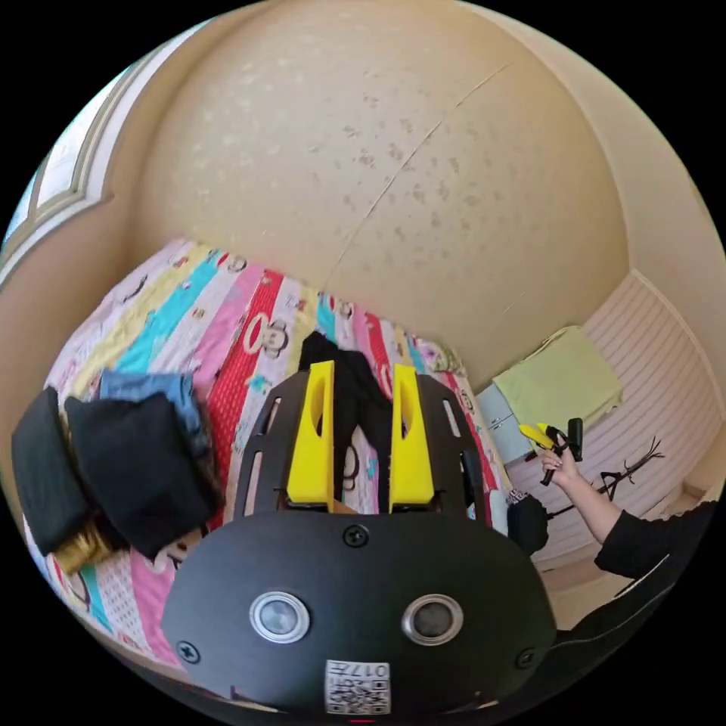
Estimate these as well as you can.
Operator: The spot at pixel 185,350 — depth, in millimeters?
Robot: 480 millimeters.
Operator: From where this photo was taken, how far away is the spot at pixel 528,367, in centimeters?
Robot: 173.8 centimeters.
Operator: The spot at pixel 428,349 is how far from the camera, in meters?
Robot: 1.301 meters.
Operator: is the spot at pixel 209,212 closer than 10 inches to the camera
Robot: Nope.
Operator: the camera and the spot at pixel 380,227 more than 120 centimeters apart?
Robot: Nope.
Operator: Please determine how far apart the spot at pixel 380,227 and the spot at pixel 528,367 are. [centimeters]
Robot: 187.6 centimeters.
